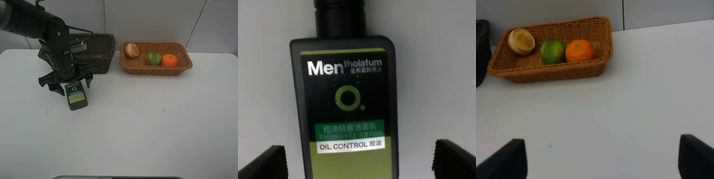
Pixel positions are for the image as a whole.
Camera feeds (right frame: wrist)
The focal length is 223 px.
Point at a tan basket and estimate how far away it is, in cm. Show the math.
Location: (551, 73)
Edge pixels: (491, 57), (612, 44)
Size in the image = √((612 - 491)² + (57 - 44)²) = 122 px
True size ≈ 30.2 cm
Distance from the camera = focal length × true size / size in the image = 223 × 30.2 / 122 = 55.2 cm
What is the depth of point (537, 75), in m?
0.537
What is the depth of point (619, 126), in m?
0.449
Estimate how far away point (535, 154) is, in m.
0.432
